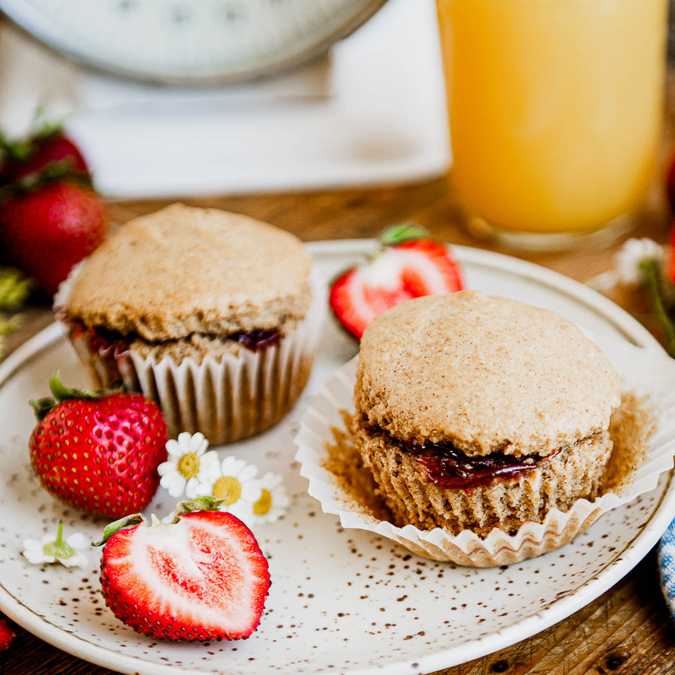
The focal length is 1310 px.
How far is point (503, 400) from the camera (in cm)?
33.2
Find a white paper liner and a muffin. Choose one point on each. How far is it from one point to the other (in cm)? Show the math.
White paper liner: at (558, 525), depth ≈ 33.5 cm
Muffin: at (482, 412), depth ≈ 33.0 cm
Difference in the image plane ≈ 3.5 cm
Depth difference = 33.5 - 33.0 = 0.5 cm
Distance = √(difference in the image plane² + depth difference²) = √(3.5² + 0.5²) = 3.5 cm
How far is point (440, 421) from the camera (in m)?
0.331
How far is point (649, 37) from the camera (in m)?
0.454
